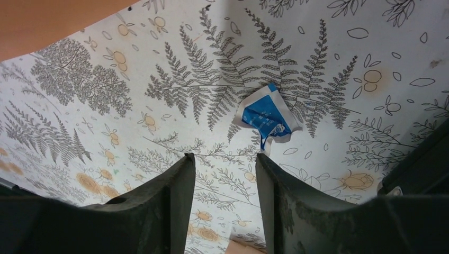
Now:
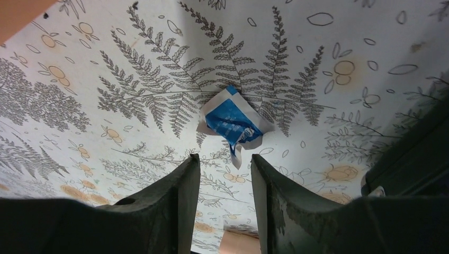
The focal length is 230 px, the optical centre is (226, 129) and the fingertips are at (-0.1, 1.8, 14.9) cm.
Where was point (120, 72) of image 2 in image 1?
[176, 63]
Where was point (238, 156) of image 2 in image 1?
[266, 150]
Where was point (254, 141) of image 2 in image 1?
[283, 136]
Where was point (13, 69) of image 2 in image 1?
[82, 51]
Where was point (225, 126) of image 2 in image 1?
[261, 119]
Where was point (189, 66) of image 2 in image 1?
[239, 63]
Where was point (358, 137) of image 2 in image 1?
[377, 143]
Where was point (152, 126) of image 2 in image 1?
[189, 117]
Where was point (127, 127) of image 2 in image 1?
[166, 115]
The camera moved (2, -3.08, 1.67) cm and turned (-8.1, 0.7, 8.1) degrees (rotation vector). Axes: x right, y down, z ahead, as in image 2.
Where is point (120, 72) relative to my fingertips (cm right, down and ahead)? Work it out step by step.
Match in image 1: (176, 63)
Lens distortion: small
Without the rotation = (176, 63) rotated by (8.1, -0.7, -8.1) degrees = (159, 34)
Disparity in x = 159 - 120 = 39 px
Pixels from centre = 159 - 226 = -67 px
Depth = (focal length * move right - pixels from centre * move ahead) / disparity = (230 * 2 - (-67) * 1.67) / 39 = (460 - (-111.89)) / 39 = 571.89 / 39 = 14.7 cm
Right of the camera = (x - centre x) * depth / focal length = (120 - 226) * 14.7 / 230 = -6.8 cm
Down from the camera = (y - centre y) * depth / focal length = (72 - 129) * 14.7 / 230 = -3.6 cm
Offset = (right, down, depth) - fingertips = (-6.8, -3.6, 14.7) - (-0.1, 1.8, 14.9) = (-6.7, -5.4, -0.2) cm
If I closed now, would that point be between the fingertips? no
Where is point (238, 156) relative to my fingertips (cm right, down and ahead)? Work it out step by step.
Match in image 1: (266, 150)
Lens distortion: small
Without the rotation = (266, 150) rotated by (8.1, -0.7, -8.1) degrees = (263, 112)
Disparity in y = 112 - 156 = -44 px
Pixels from centre = 112 - 129 = -17 px
Depth = (focal length * move down - pixels from centre * move ahead) / disparity = (230 * (-3.08) - (-17) * 1.67) / (-44) = (-708.4 - (-28.39)) / (-44) = -680.01 / (-44) = 15.5 cm
Right of the camera = (x - centre x) * depth / focal length = (238 - 226) * 15.5 / 230 = 0.8 cm
Down from the camera = (y - centre y) * depth / focal length = (156 - 129) * 15.5 / 230 = 1.8 cm
Offset = (right, down, depth) - fingertips = (0.8, 1.8, 15.5) - (-0.1, 1.8, 14.9) = (0.9, 0.0, 0.6) cm
If I closed now, would that point be between the fingertips? yes
